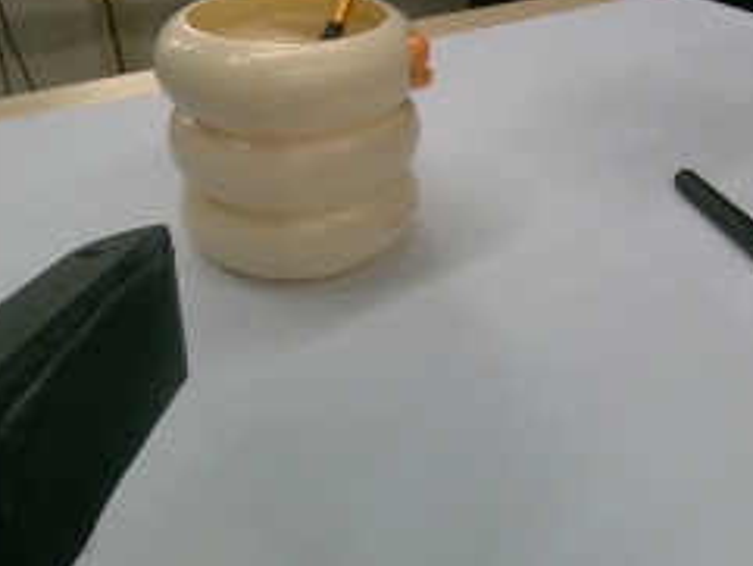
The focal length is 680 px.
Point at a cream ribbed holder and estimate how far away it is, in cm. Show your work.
Location: (292, 136)
Edges: (170, 132), (417, 132)
Span in the image = 417 - 170 = 247 px
Real span ≈ 9.5 cm
Distance = focal length · real span / span in the image = 680 · 9.5 / 247 = 26.2 cm
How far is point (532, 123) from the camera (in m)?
0.42
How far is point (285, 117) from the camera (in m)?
0.23
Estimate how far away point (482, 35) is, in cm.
55.7
